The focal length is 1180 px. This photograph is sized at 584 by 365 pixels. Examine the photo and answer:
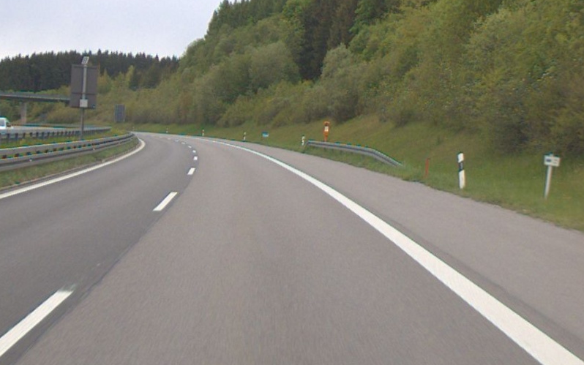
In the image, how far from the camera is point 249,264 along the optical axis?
44.8 feet

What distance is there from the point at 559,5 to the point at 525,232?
29888mm

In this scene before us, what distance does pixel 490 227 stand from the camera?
19.2m

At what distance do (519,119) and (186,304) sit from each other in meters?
36.7

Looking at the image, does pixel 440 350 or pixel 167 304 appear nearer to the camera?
pixel 440 350

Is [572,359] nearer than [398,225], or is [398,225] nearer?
[572,359]

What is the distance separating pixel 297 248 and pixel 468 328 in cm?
637

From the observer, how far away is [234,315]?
990cm

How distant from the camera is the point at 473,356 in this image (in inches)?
318

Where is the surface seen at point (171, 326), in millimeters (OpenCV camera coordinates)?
(-946, 1077, 9360)

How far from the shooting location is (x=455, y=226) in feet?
62.5

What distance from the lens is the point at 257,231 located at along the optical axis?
59.6 ft

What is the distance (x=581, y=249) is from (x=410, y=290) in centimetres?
475

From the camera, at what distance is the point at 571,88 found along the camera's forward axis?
3620 cm

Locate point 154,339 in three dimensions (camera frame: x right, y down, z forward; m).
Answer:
(-1.01, 1.09, 8.73)

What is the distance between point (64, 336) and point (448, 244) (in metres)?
8.16

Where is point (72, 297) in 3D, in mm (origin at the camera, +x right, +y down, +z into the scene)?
(-2030, 1006, 10971)

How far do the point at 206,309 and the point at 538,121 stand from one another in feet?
97.5

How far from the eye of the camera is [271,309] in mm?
10276

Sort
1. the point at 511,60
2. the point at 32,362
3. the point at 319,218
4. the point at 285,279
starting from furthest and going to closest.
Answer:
the point at 511,60
the point at 319,218
the point at 285,279
the point at 32,362

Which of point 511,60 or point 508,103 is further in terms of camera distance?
point 511,60

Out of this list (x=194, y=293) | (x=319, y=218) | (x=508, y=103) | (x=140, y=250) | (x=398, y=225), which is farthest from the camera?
(x=508, y=103)

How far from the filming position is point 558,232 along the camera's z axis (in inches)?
721
